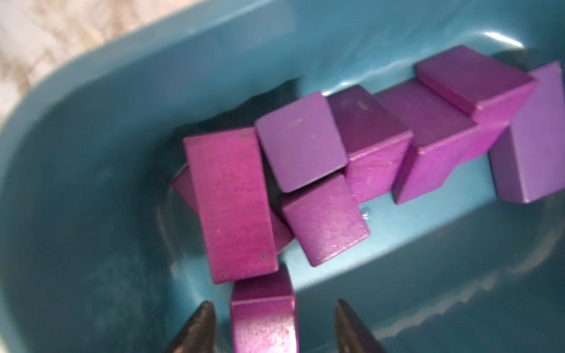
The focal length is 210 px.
[request] Depth-wise, which is further back, pixel (457, 127) or pixel (292, 266)?
[reply] Pixel (292, 266)
[request] Determine whether pixel (449, 196) or pixel (131, 293) is closer to the camera.
[reply] Pixel (131, 293)
[request] Please report the distance between the lens and pixel (295, 261). (Unit: mm)
[reply] 116 mm
[request] distance from camera to pixel (183, 311) (mm)?
[reply] 106 mm
[request] What depth does the camera see pixel (174, 235) at (mm)?
[reply] 109 mm
[request] Between pixel (449, 196) and pixel (457, 127), how far is it (mm)?
[reply] 47 mm
